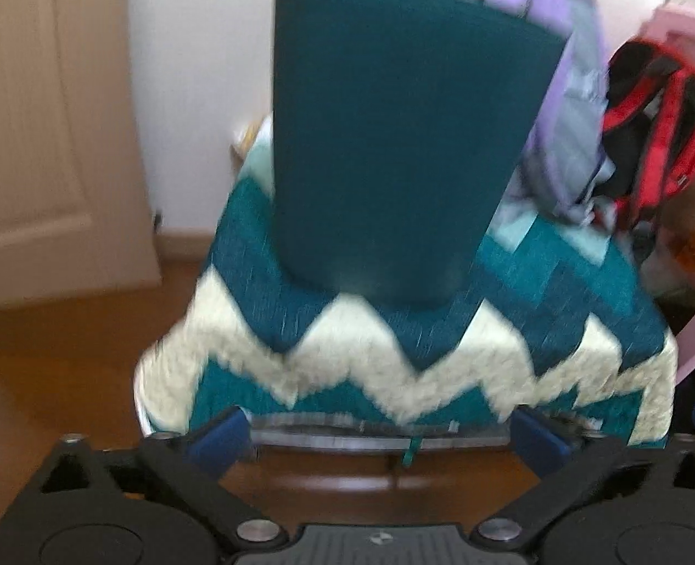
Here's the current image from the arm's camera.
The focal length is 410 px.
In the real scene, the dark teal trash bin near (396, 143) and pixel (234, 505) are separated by two hundred sixty-two millimetres, point to point.
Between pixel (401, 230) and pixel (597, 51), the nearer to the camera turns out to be pixel (401, 230).
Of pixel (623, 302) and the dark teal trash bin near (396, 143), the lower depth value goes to the dark teal trash bin near (396, 143).
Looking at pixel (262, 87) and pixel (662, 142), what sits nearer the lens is pixel (662, 142).
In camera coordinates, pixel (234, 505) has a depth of sixty-eight millimetres.
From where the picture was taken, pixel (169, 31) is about six hundred one millimetres away.
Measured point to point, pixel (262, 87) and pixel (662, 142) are six hundred ninety-seven millimetres apart.
